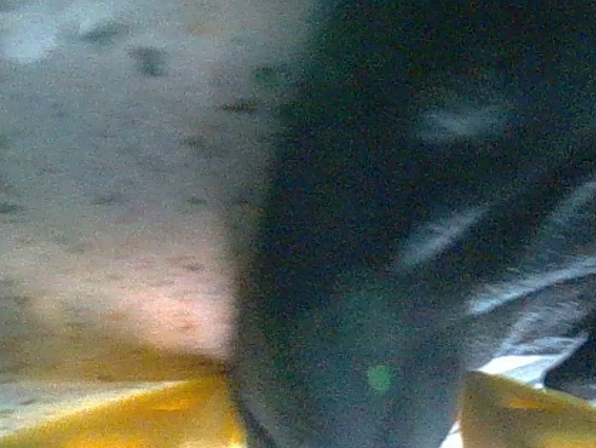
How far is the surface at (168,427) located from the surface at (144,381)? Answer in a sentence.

The distance of the surface at (168,427) from the surface at (144,381) is about 1.2 centimeters.

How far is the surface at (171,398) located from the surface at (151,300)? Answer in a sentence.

The distance of the surface at (171,398) from the surface at (151,300) is about 2.2 centimeters.

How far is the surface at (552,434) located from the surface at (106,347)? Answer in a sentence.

The distance of the surface at (552,434) from the surface at (106,347) is about 5.7 centimeters.

